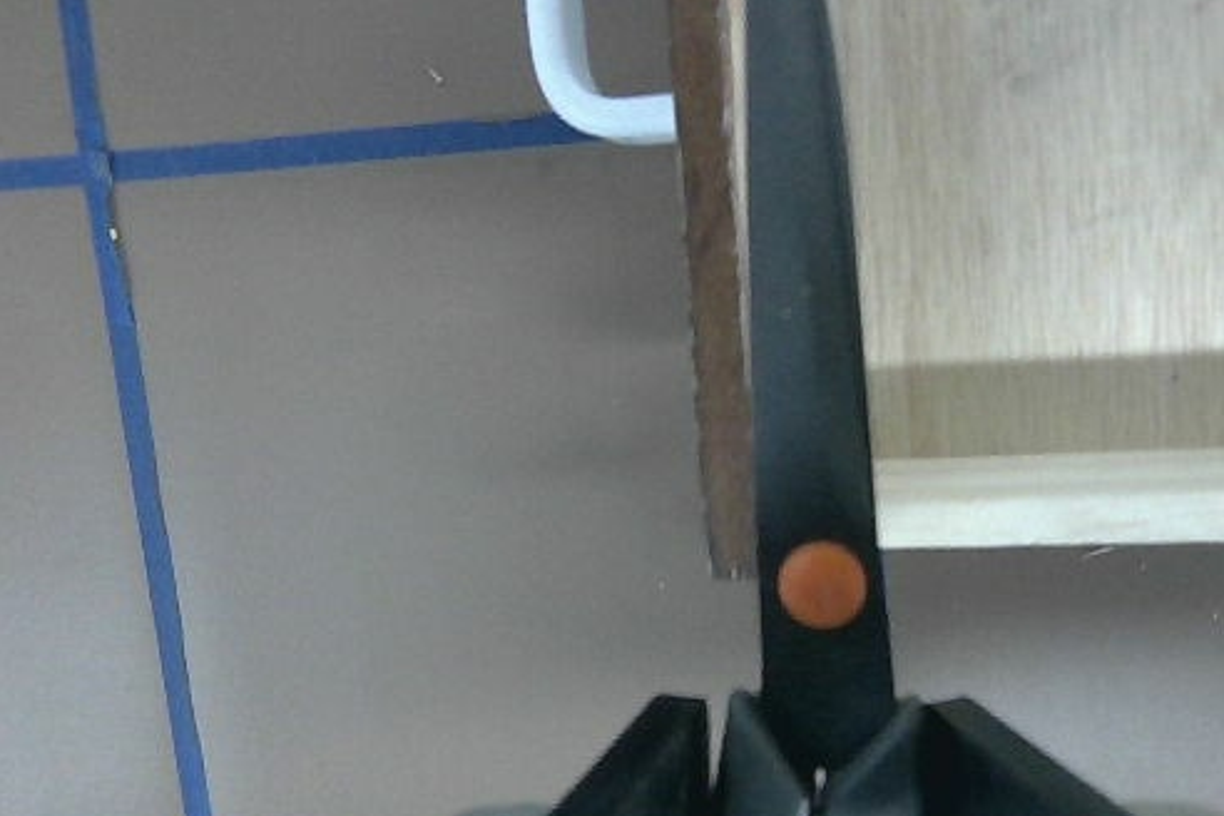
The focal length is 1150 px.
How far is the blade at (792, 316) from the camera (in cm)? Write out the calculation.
Physical size ≈ 1.3 cm
Edges: (752, 318), (856, 314)
Size in the image = √((856 - 752)² + (318 - 314)²) = 104 px
Distance = focal length × physical size / size in the image = 1150 × 1.3 / 104 = 14.4 cm
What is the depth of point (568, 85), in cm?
25.5
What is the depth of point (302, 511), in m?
0.38
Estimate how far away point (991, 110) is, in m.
0.25
